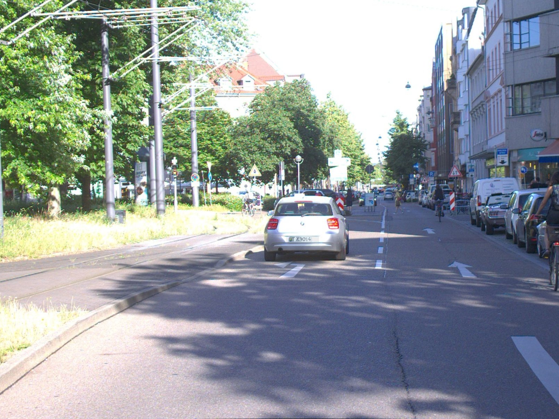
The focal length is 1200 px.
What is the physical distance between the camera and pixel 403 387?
31.1 feet

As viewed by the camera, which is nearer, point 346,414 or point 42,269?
point 346,414

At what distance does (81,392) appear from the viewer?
9.11 m

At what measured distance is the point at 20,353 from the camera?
10666 mm

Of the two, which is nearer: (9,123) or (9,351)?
(9,351)

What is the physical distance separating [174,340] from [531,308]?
5.34 metres

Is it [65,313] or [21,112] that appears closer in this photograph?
[65,313]

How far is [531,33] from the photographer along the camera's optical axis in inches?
2865

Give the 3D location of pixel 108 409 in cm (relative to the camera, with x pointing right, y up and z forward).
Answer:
(-120, -140, 844)

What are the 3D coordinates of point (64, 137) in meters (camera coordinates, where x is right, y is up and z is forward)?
(-5.99, 1.99, 33.35)

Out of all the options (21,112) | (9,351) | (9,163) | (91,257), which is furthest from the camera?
(21,112)

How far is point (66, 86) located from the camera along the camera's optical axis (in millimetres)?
32505

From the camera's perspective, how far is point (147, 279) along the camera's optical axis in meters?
20.1

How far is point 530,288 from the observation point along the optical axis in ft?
60.4

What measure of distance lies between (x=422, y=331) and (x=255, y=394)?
4.24 meters

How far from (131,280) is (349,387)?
11.4m

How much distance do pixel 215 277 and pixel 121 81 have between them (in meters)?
24.1

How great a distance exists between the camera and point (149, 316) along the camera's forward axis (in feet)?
48.7

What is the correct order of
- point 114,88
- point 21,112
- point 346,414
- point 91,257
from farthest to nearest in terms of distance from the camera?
point 114,88, point 21,112, point 91,257, point 346,414

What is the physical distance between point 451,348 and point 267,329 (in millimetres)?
2594

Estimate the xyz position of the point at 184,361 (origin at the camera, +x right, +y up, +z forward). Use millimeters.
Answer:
(-844, -1357, 10725)

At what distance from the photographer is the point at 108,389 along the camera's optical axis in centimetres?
925

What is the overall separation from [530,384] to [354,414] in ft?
6.06
